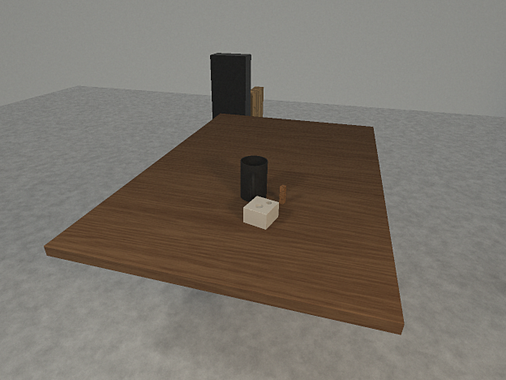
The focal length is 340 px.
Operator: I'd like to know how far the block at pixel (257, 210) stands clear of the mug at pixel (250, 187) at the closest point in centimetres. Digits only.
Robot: 0.9
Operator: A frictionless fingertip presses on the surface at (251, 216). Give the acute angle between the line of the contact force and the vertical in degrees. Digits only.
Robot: 90
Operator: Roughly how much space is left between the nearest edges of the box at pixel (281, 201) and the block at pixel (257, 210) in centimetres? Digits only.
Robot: 6.0
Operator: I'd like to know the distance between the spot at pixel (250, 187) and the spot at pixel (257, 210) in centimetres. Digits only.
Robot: 11.4
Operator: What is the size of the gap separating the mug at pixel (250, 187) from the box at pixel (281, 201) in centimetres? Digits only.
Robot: 4.3
